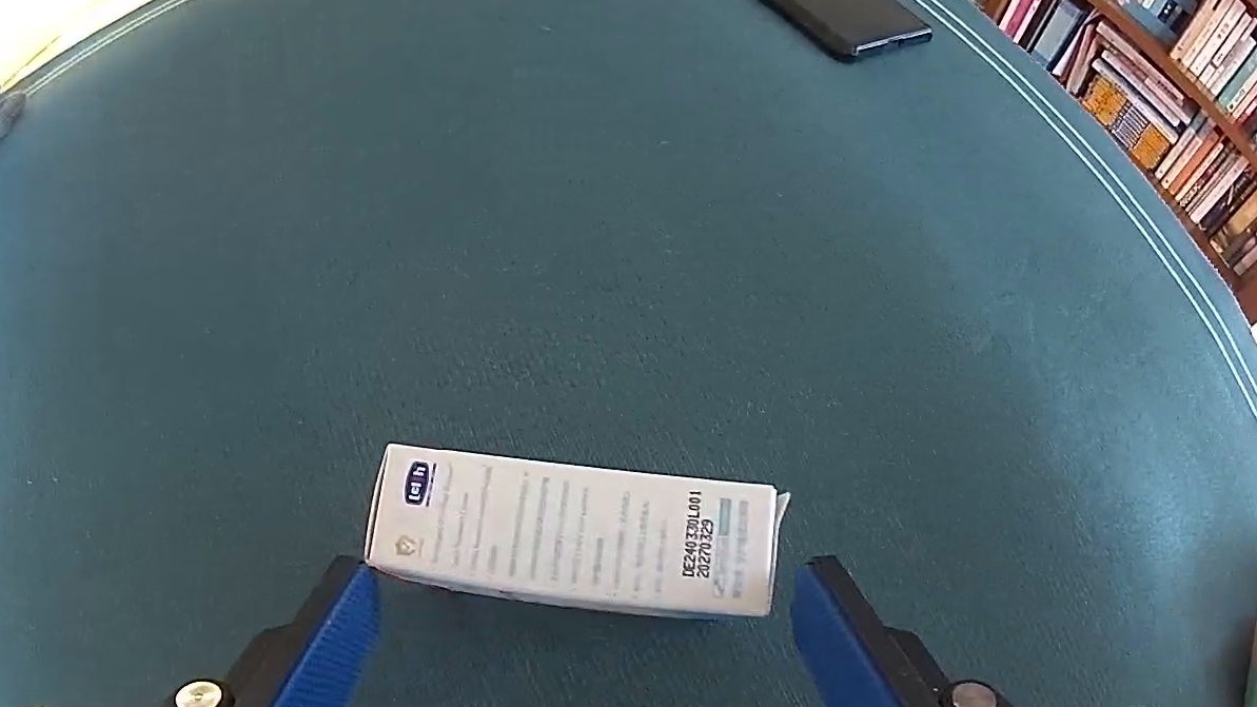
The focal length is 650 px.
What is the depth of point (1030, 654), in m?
0.14
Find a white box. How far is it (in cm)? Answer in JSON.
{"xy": [465, 521], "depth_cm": 11.6}
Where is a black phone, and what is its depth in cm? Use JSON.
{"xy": [840, 7], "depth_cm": 25.4}
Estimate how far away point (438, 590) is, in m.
0.15
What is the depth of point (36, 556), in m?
0.15
